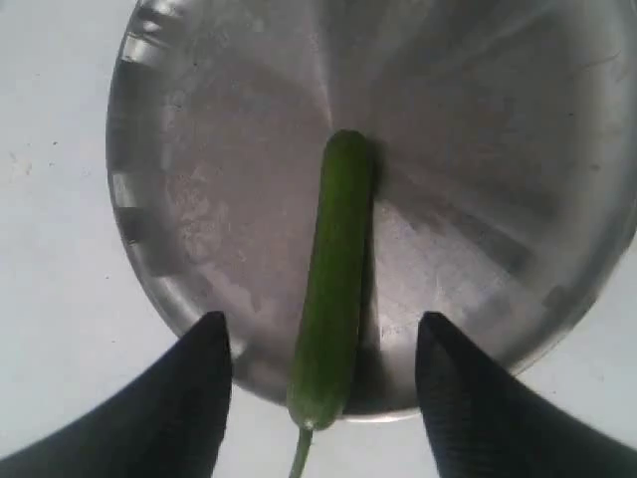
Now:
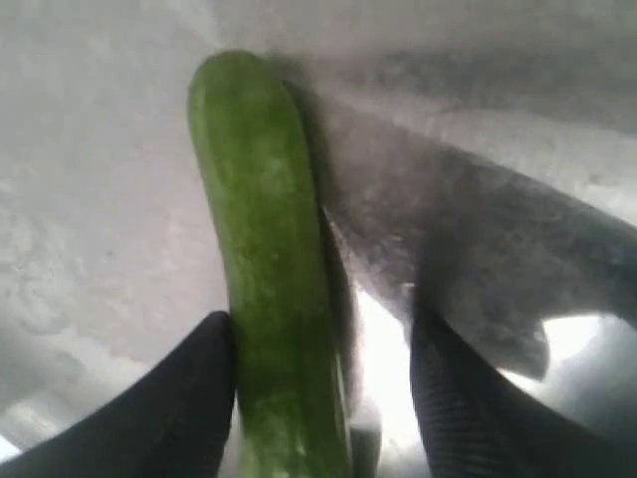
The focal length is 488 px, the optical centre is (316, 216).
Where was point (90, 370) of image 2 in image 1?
[215, 289]
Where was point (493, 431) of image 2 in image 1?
on the gripper
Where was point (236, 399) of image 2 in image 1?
on the gripper
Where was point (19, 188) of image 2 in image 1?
[210, 181]
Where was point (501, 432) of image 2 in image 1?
on the gripper
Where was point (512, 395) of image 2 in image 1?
on the gripper
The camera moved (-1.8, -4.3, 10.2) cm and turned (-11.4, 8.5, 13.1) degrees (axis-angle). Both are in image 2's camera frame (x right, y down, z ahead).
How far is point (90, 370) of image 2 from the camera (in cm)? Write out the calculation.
In image 1: (215, 289)
Lens distortion: small
Without the rotation = (215, 289) rotated by (11.4, -8.5, -13.1) degrees = (148, 223)
Shift in y = 223 - 370 = -147 px
Pixels from centre = 223 - 216 = 7 px
Depth = (focal length · move down - pixels from centre · move ahead) / shift = (488 · (-4.3) - 7 · 10.2) / (-147) = (-2098.4 - 71.4) / (-147) = -2169.8 / (-147) = 14.8 cm
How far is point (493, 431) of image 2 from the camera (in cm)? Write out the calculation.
In image 1: it moves with the camera, so can't triangulate
Depth by eye ≈ 7.0 cm
